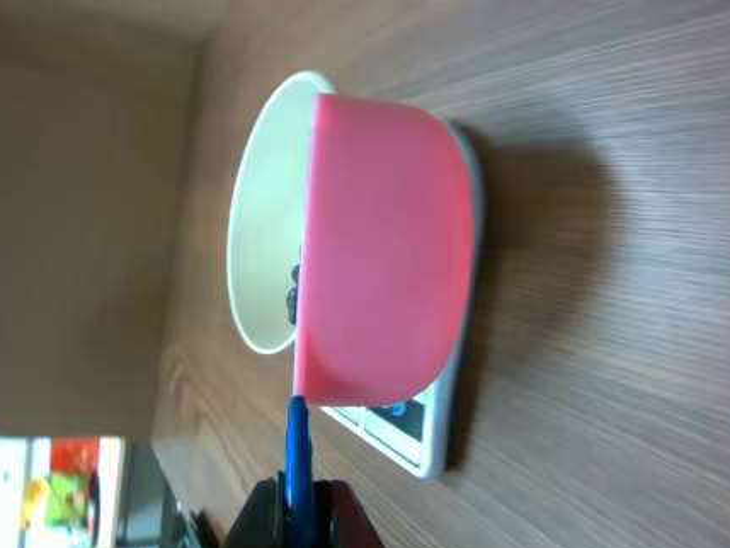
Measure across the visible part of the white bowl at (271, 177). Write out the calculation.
Real span ≈ 16.7 cm
Edges: (251, 348), (293, 75)
Span in pixels = √((293 - 251)² + (348 - 75)²) = 276 px
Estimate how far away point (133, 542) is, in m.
2.388
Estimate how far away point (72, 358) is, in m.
1.023
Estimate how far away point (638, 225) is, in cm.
23.4
